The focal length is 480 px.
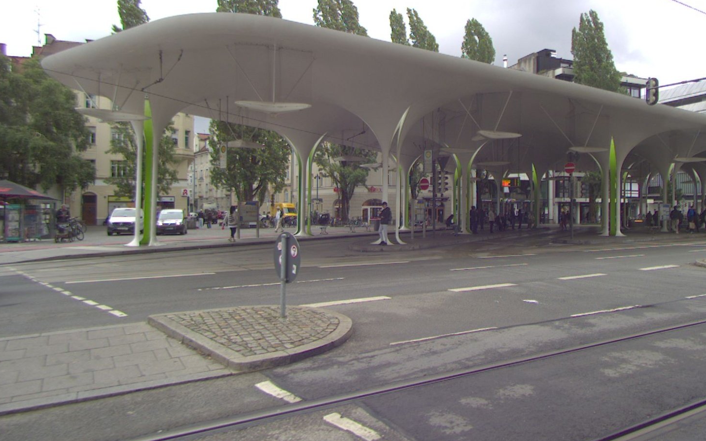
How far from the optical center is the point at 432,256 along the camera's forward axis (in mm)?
14372

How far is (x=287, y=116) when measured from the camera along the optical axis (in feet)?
88.3

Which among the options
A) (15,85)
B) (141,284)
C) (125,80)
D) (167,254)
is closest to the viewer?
(141,284)

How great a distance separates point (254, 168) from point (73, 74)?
98.6 ft

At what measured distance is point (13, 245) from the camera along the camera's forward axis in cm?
832

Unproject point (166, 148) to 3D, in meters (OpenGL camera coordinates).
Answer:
(-18.26, 6.78, -47.44)

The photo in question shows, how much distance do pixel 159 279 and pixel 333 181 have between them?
53.3 metres

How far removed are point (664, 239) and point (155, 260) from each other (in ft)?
75.4

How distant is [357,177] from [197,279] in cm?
4660

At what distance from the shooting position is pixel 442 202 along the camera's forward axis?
6354 centimetres

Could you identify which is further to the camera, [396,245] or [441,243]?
[441,243]

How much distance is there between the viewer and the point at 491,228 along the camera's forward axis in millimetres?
31000

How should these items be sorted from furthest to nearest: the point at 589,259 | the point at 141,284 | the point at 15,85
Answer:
the point at 15,85
the point at 589,259
the point at 141,284

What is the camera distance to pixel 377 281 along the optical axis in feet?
29.3

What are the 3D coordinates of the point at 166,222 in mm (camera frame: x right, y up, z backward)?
(-12532, -77, -32763)

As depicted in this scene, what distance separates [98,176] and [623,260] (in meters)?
55.6

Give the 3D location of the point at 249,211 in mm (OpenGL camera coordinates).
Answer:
(-5829, 509, -27282)

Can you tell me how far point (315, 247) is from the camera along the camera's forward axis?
18.4 m

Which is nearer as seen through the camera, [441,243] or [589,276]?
[589,276]

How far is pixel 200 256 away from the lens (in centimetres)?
1502

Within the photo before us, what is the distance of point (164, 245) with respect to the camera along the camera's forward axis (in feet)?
61.2

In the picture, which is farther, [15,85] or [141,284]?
[15,85]

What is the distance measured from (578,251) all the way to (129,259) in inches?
564
